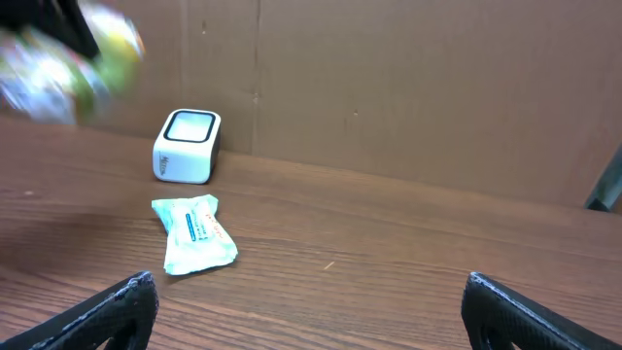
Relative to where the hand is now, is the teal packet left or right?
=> left
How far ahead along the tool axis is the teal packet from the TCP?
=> approx. 7.8 in
